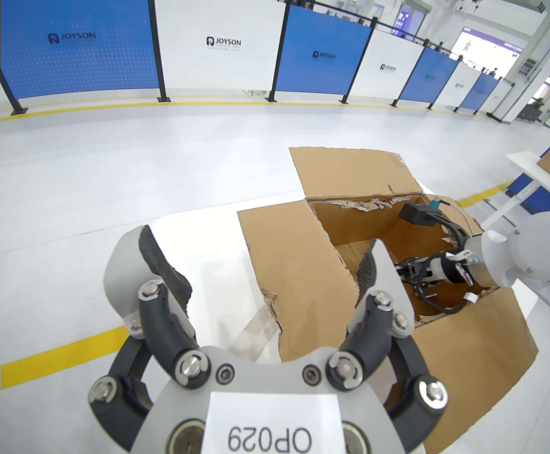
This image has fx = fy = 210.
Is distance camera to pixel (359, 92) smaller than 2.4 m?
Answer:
nope
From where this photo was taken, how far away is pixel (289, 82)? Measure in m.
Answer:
It's about 2.812 m away.
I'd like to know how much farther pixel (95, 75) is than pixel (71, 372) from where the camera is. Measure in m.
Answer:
Something like 1.158 m.
